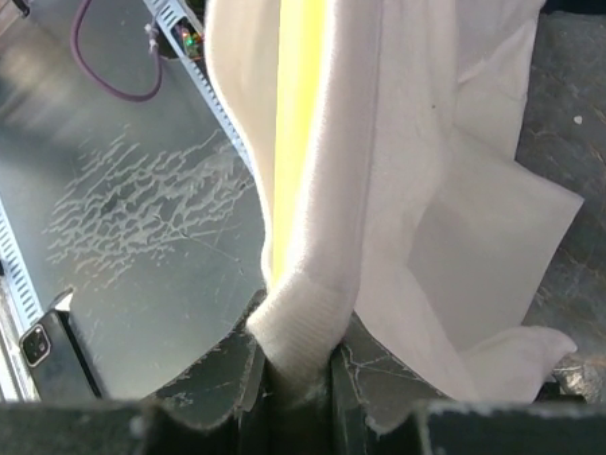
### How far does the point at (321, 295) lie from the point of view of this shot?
It's 95mm away.

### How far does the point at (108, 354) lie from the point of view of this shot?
It's 617mm away.

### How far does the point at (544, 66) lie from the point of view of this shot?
It's 482mm away.

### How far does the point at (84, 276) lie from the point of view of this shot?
It's 658mm away.

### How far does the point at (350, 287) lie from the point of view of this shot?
It's 98mm away.

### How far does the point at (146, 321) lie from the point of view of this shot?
It's 604mm away.

